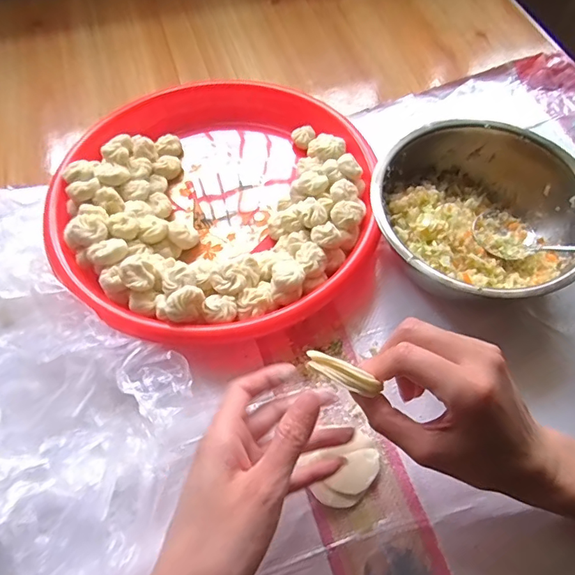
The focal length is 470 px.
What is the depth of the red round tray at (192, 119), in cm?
44.7
